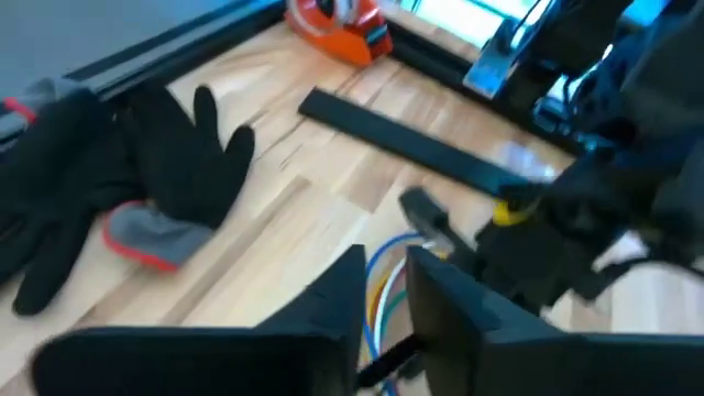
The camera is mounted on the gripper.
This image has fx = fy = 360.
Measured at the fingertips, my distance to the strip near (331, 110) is 0.34m.
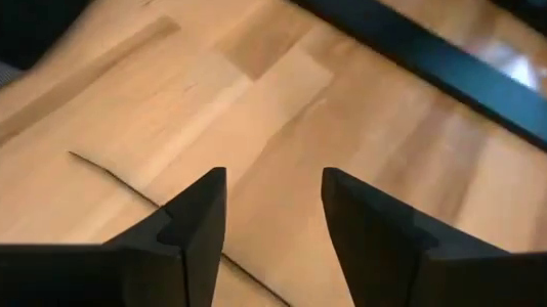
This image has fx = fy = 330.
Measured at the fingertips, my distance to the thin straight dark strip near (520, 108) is 0.31m.
